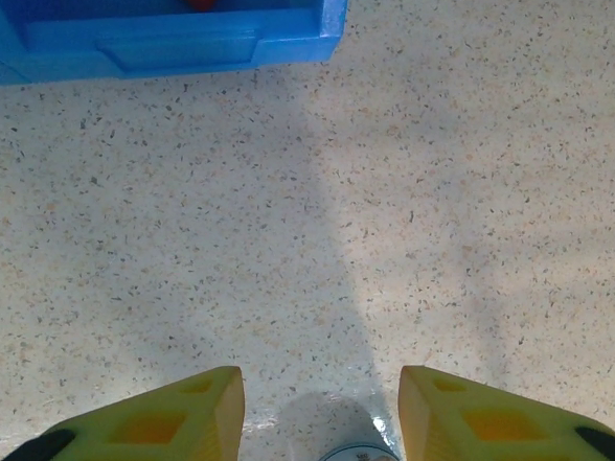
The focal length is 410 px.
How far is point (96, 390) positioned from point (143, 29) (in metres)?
0.194

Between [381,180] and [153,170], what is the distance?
137 millimetres

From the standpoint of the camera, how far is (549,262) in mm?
282

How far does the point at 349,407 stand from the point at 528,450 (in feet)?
0.717

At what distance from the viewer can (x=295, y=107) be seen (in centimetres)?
25.0

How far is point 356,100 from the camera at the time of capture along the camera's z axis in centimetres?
25.6

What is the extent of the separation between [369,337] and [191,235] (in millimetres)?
127

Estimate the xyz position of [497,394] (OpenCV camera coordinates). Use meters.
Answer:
(0.034, 0.030, 0.073)

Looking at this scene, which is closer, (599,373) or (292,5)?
(292,5)

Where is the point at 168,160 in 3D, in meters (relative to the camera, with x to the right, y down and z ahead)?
(-0.080, -0.041, 0.238)

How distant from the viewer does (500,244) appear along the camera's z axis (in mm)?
275

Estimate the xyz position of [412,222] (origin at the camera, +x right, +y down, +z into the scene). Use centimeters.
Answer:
(6.8, -0.5, 26.4)

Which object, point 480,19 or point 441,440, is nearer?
point 441,440

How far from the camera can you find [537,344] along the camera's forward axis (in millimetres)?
281

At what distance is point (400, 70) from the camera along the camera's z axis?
0.856 feet

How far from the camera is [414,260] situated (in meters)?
0.265

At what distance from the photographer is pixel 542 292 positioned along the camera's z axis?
28.1cm

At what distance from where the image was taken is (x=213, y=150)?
9.55 inches

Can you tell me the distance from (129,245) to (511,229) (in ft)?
0.805

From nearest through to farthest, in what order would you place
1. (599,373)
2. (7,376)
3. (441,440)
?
(441,440)
(7,376)
(599,373)

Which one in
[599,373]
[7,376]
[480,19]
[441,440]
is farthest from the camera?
[599,373]

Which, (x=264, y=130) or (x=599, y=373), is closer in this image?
(x=264, y=130)

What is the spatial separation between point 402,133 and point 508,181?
0.271ft
